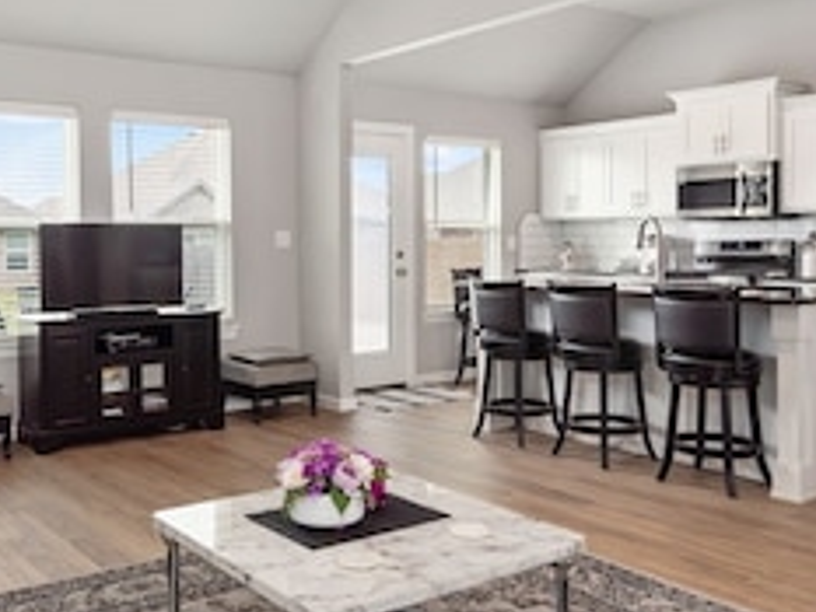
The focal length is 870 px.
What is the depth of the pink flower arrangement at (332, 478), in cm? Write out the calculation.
Endpoints: (277, 469), (388, 477)
Real span ≈ 30.7 cm
Span in the image = √((388 − 277)² + (477 − 469)²) = 111 px
Distance from the camera = focal length × real span ÷ span in the image = 870 × 30.7 ÷ 111 = 240.6 cm
